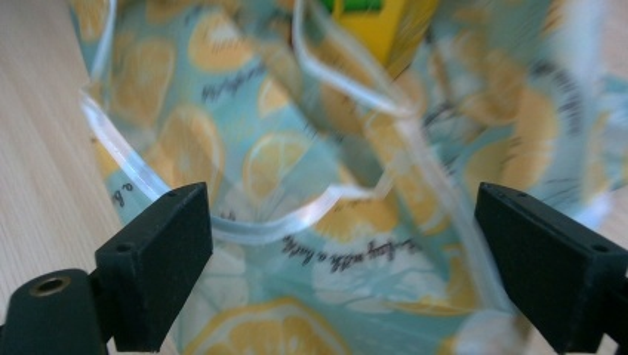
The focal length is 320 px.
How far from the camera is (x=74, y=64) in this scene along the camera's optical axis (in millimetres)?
181

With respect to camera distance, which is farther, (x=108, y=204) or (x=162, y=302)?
(x=108, y=204)

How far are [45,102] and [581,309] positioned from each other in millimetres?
231

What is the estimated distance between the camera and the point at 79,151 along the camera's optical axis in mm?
158

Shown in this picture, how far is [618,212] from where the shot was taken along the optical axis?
15.7 cm

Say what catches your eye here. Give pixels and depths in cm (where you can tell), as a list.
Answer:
- bag (333, 184)
- carton (371, 22): 14.2 cm

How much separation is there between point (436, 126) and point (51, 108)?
7.98 inches

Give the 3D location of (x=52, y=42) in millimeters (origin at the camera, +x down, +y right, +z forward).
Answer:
(-79, -152, 187)

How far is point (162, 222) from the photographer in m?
0.071

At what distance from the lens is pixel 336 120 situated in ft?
0.510

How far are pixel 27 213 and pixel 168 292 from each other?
4.71 inches

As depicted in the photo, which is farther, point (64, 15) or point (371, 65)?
point (64, 15)

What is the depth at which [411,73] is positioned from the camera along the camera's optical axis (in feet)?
0.606

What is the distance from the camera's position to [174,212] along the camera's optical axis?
7.6cm

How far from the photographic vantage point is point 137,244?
6.3cm

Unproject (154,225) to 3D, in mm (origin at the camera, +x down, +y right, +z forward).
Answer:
(11, -35, 70)

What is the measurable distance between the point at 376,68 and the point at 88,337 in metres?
0.144

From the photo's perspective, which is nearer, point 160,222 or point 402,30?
point 160,222
